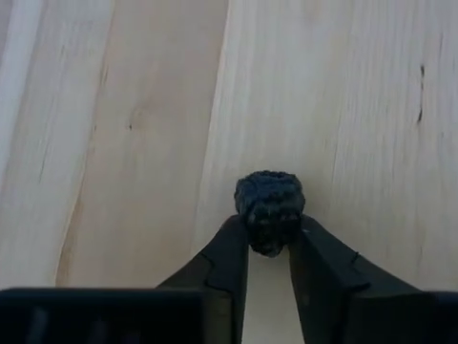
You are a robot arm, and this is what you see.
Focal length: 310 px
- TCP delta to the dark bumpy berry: left 0.1 inches, up 0.7 inches and back 0.7 inches
